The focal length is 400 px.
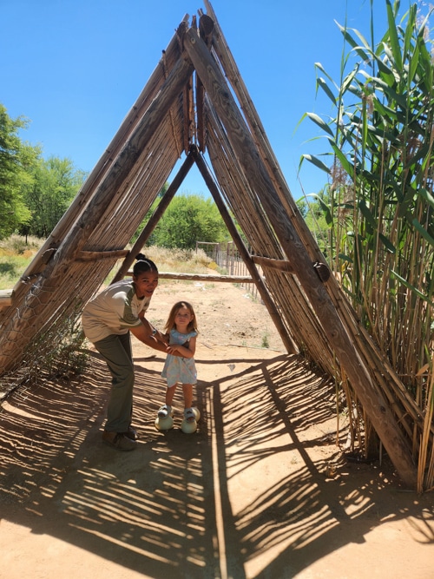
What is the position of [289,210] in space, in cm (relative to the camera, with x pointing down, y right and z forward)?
(-49, 45, 249)

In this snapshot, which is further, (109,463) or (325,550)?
(109,463)

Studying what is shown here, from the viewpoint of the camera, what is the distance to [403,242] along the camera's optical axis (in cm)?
241

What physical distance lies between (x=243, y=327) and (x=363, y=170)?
594 cm

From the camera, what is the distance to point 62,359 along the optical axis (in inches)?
175

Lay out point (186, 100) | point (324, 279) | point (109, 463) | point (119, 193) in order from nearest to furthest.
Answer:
point (324, 279), point (109, 463), point (119, 193), point (186, 100)

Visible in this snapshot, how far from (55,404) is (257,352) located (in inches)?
129

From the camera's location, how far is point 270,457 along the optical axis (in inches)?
110

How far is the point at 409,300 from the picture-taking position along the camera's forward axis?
2291mm

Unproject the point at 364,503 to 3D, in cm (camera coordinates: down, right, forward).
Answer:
(115, 80, 217)

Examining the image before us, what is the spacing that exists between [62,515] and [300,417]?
203 cm

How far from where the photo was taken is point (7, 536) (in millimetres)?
1963

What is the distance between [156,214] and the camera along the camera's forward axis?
598 cm

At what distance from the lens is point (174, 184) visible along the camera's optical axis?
5859 millimetres

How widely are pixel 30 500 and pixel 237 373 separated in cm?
325

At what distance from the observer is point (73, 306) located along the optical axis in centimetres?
430

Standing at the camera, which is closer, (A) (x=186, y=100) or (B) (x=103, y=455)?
(B) (x=103, y=455)

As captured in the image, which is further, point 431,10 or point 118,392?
point 118,392

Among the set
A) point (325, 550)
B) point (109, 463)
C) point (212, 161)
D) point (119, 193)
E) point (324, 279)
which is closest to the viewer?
point (325, 550)

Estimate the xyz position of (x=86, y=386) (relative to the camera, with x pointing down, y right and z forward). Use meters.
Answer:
(1.03, -1.39, 4.27)

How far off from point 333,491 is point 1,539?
175cm

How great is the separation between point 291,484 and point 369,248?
1.50 m

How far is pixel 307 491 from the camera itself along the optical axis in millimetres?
2348
